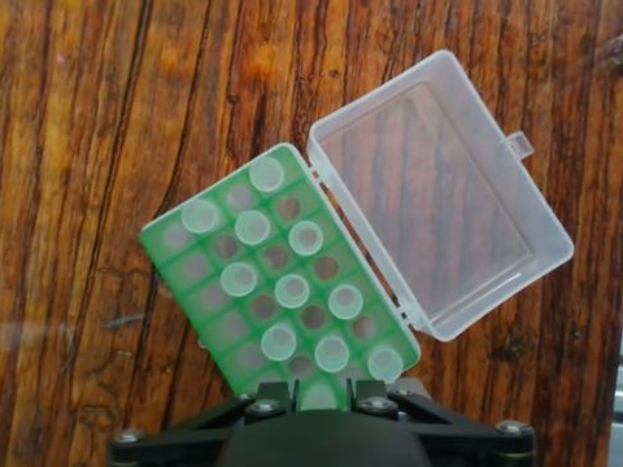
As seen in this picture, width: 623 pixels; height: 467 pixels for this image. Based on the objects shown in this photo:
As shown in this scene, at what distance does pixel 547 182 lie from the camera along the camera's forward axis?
1.323 ft

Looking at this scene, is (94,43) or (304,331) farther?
(94,43)

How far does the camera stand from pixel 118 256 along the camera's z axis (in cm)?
41.5

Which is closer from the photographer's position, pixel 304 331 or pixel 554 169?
pixel 304 331

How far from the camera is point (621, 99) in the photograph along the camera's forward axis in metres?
0.402

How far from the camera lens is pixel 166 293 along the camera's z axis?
415 mm

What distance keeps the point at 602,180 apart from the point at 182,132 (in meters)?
0.295

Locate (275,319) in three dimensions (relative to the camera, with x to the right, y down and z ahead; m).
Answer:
(-0.016, 0.040, 0.273)

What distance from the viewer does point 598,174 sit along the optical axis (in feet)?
1.320

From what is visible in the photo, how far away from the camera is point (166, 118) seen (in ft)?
1.356

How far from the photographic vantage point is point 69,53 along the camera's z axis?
0.416 metres

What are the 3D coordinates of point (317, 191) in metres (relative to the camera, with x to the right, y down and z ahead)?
(0.003, -0.020, 0.275)

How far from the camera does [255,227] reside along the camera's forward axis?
26.7 cm

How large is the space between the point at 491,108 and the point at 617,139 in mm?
90

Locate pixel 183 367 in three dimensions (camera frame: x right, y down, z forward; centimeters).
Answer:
(-8.9, 9.4, 41.4)

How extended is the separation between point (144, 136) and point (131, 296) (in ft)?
0.367

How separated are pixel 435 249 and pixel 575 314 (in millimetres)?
107

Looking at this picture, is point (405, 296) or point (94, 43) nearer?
point (405, 296)

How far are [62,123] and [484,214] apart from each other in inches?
11.83

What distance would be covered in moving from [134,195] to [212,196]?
161 millimetres

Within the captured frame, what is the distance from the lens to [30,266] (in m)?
0.419
